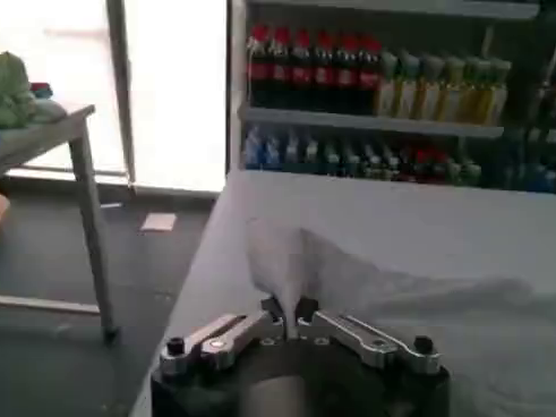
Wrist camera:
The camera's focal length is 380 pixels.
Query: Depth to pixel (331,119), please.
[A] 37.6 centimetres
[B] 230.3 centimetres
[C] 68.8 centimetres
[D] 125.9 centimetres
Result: D
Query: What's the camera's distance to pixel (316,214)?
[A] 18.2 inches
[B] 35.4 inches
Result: A
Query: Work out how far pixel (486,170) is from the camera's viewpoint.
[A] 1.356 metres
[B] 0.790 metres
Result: A
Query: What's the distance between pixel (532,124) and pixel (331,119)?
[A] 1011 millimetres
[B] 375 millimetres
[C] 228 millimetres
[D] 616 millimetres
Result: D
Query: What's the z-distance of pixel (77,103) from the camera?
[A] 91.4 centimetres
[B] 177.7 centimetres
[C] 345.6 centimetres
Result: A
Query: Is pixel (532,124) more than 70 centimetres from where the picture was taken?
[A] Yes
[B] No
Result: A
